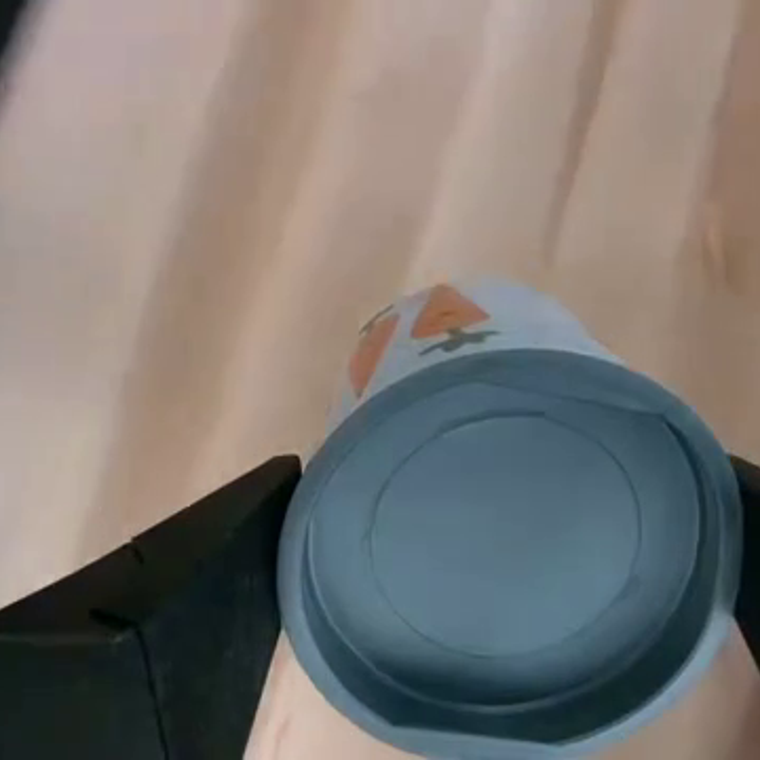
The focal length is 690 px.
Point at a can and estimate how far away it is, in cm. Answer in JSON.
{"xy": [509, 562], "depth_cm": 9.6}
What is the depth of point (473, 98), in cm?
23.5
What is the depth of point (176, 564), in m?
0.070
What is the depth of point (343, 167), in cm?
22.6
